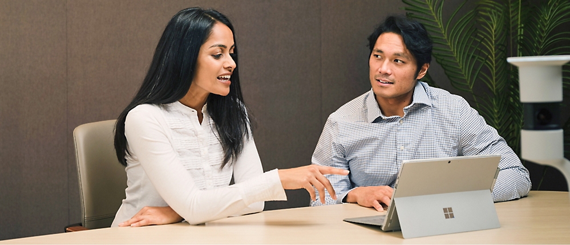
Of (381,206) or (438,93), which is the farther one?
(438,93)

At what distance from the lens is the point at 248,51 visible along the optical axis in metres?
3.52

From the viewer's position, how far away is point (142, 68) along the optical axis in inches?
128

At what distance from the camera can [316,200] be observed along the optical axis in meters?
2.18

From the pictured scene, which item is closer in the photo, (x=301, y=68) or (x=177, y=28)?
(x=177, y=28)

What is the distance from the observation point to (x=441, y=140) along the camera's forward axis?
2.37 metres

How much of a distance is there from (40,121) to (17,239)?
174cm

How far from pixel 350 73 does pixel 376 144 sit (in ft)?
4.97

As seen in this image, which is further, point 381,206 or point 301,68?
point 301,68

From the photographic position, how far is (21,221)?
119 inches

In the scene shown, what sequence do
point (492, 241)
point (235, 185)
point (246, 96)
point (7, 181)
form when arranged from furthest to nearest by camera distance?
point (246, 96) → point (7, 181) → point (235, 185) → point (492, 241)

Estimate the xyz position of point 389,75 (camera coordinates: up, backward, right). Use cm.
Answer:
(21, -241, 46)

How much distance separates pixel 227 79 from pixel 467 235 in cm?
100

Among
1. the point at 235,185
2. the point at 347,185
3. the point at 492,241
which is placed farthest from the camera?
the point at 347,185

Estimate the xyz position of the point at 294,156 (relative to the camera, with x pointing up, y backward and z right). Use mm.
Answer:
(-228, -3713, 66)

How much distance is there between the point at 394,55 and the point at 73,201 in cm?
198

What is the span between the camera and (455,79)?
12.7 ft

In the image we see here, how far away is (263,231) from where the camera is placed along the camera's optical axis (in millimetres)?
1525

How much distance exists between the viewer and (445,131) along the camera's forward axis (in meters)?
2.37

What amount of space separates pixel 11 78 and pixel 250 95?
4.54 feet

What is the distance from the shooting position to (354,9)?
3.78 metres

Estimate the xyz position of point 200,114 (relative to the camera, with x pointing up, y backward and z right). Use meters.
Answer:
(0.03, -2.07, -0.32)

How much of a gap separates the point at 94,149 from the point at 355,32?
2.17 m
